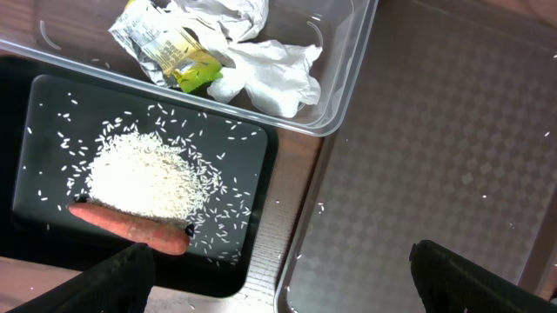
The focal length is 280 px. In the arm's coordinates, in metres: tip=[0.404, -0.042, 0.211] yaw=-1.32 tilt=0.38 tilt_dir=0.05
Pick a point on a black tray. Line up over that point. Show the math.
Black tray: pixel (68, 244)
Going straight down, the gripper lands at: (263, 171)
Error right in the image ~ -0.213 m
Error up in the image ~ -0.083 m
Image right, in the arm's axes = (cos(yaw), sin(yaw)) = (cos(-1.32), sin(-1.32)) = (0.248, -0.969)
Image up, in the arm's axes = (-sin(yaw), cos(yaw)) = (0.969, 0.248)
Move = error right * image right + error up * image up = -0.213 * (0.248, -0.969) + (-0.083) * (0.969, 0.248) = (-0.133, 0.186) m
Target = tip + move = (0.404, -0.042) + (-0.133, 0.186) = (0.271, 0.144) m
Distance to move = sqrt((-0.133)**2 + 0.186**2) = 0.229 m
Already lined up (within 0.02 m)? 0.229 >= 0.02, so no
